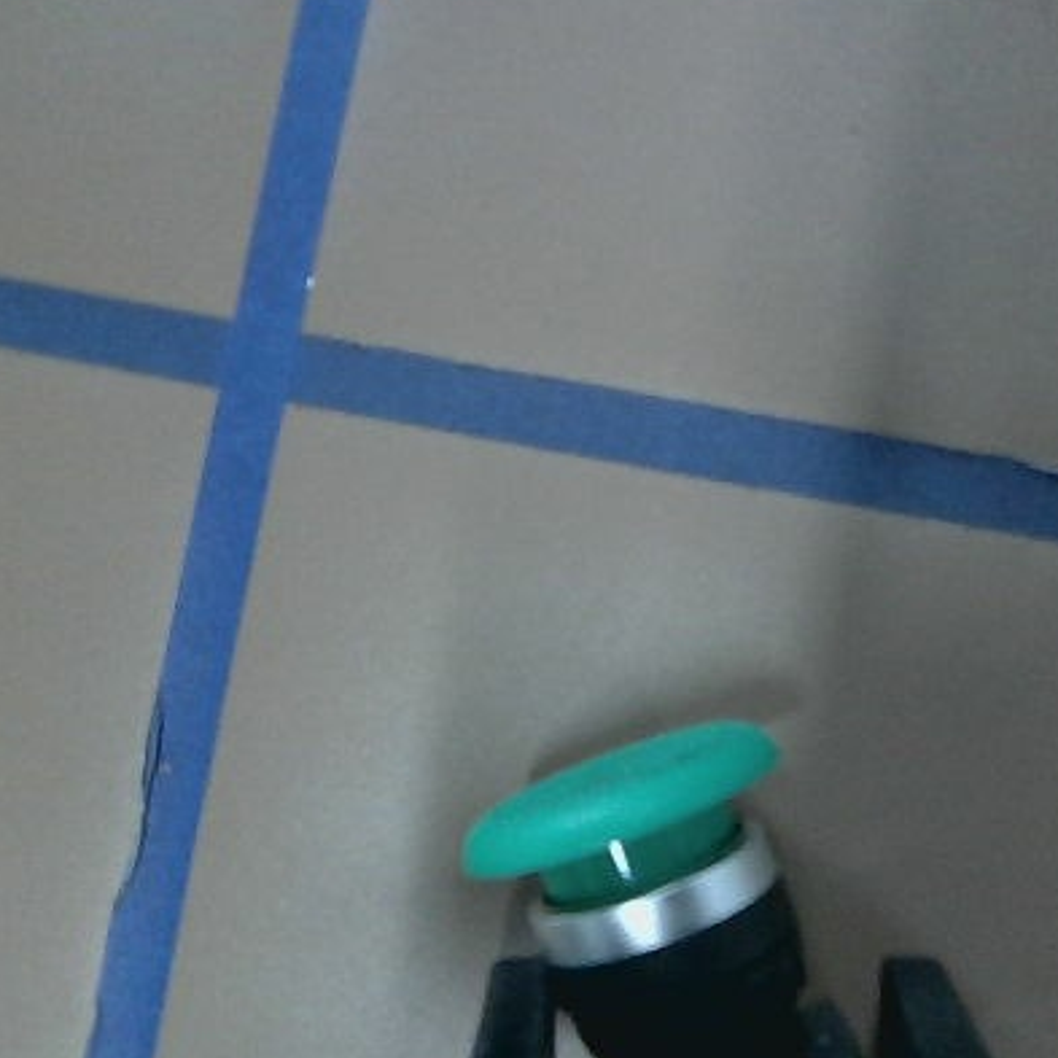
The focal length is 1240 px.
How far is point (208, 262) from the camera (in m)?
0.179
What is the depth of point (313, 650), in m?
0.175
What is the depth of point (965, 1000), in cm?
16.2
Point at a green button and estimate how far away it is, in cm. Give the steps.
Location: (633, 819)
Edge pixels: (495, 877), (773, 761)
Size in the image = sqrt((773 - 495)**2 + (877 - 761)**2) = 301 px
True size ~ 3.4 cm
Depth = focal length * true size / size in the image = 1240 * 3.4 / 301 = 14.0 cm
